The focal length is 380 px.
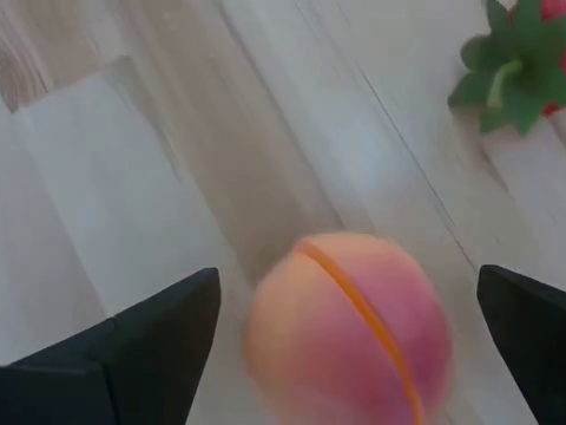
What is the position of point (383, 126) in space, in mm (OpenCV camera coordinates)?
(34, -28, 125)

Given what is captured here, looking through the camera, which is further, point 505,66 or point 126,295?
point 126,295

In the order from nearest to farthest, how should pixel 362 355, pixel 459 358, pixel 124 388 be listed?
1. pixel 124 388
2. pixel 362 355
3. pixel 459 358

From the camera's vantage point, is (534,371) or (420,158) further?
(420,158)

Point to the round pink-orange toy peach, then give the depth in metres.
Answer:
[348, 331], 0.091 metres

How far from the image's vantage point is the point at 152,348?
73 millimetres

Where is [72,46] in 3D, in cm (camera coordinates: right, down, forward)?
(-7.1, -5.6, 13.5)

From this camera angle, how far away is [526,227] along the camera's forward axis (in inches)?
4.65

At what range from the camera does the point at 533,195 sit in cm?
11.9

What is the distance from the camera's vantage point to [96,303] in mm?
126

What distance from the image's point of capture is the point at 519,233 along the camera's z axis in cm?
11.8

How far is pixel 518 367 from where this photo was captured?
0.084 m

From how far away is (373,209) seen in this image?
122mm

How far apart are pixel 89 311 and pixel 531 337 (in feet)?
0.409

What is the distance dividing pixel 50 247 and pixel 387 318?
0.354 ft

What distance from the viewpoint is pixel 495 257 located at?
118mm

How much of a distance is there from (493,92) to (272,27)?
0.075m
